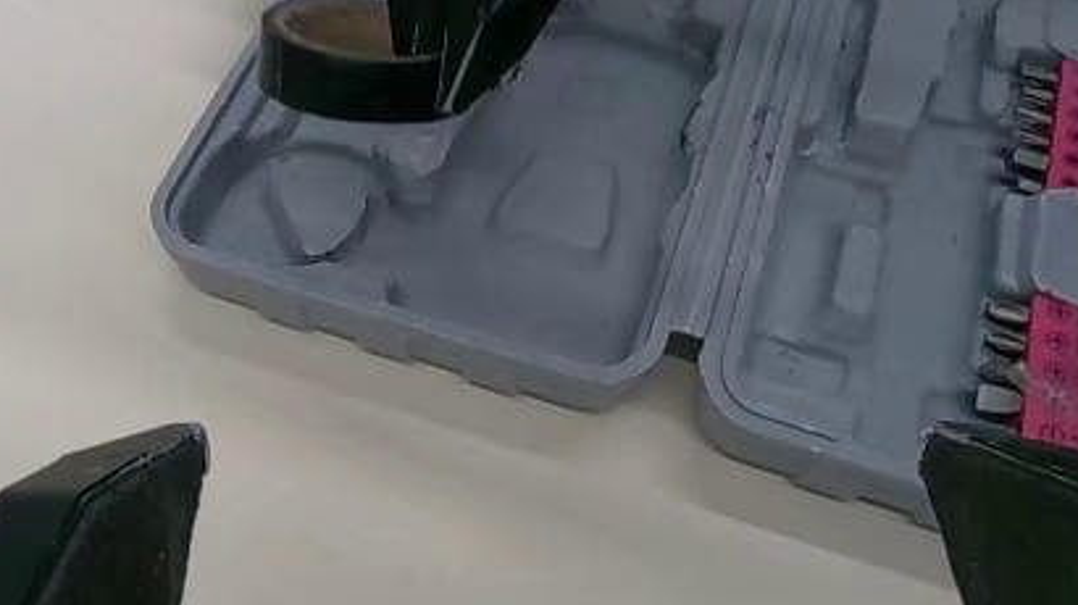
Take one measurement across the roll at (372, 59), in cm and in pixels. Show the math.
Actual span ≈ 3.2 cm
Opposite edges: (262, 55), (440, 63)
Apparent span = √((440 - 262)² + (63 - 55)²) = 178 px
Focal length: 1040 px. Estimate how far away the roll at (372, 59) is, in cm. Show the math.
Distance = focal length · actual span / apparent span = 1040 · 3.2 / 178 = 18.7 cm
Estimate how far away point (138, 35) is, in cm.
28.1
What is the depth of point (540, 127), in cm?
26.2
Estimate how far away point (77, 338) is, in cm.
23.4
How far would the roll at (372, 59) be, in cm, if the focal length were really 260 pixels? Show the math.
Distance = focal length · actual span / apparent span = 260 · 3.2 / 178 = 4.7 cm
